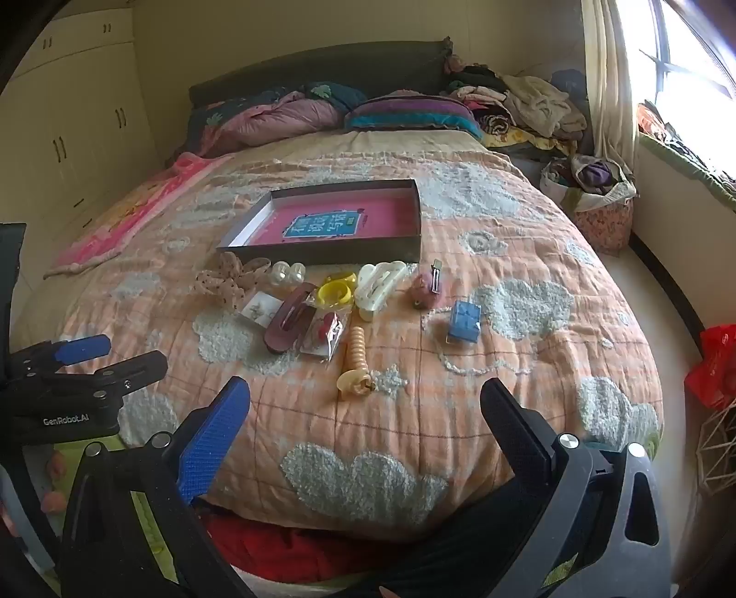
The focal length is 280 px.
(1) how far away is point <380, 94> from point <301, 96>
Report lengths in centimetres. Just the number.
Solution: 72.0
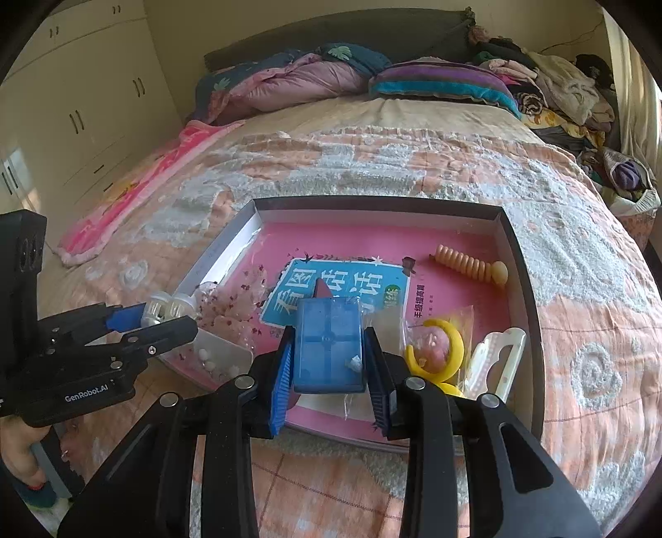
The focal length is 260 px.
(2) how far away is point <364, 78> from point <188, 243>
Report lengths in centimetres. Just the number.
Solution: 105.8
